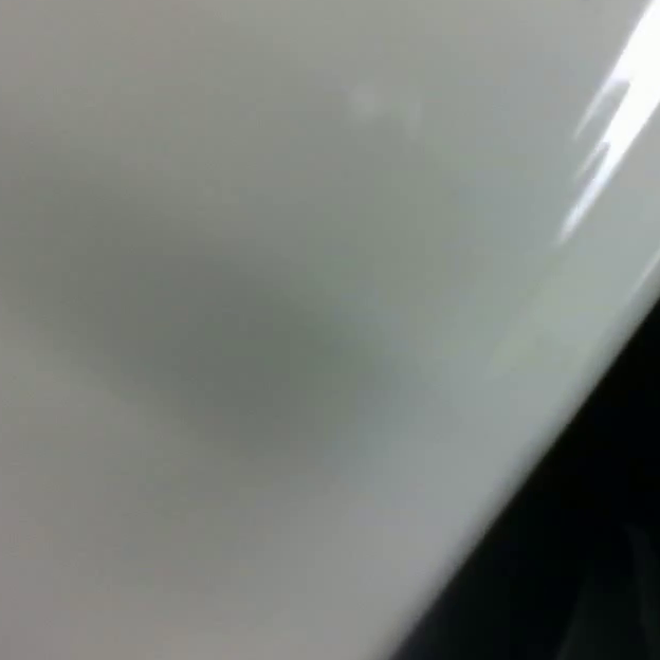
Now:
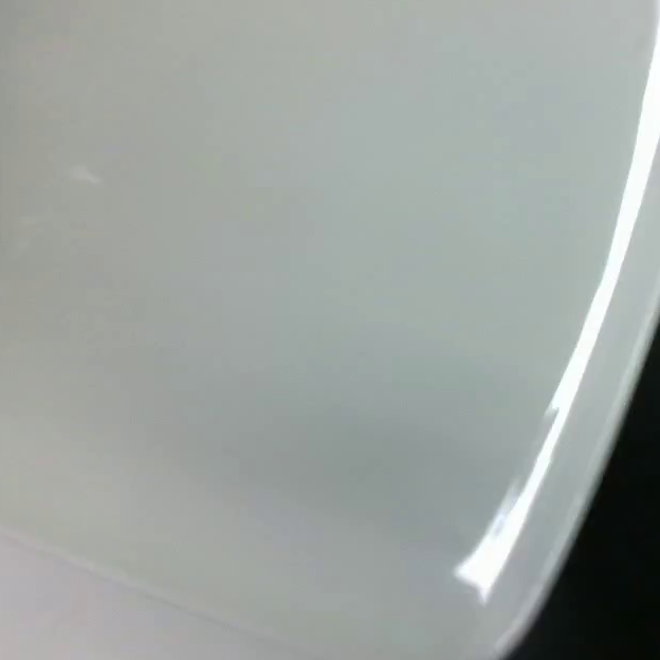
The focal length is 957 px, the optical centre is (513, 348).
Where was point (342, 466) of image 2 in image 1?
out of view
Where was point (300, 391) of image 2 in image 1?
out of view
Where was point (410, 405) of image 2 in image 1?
out of view
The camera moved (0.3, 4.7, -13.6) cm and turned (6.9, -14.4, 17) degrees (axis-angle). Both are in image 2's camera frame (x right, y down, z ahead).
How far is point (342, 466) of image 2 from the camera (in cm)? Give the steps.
Match in image 1: out of view, so can't triangulate
Depth by eye ~ 27.9 cm
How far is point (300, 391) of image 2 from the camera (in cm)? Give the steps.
Match in image 1: out of view, so can't triangulate
Depth by eye ~ 27.9 cm
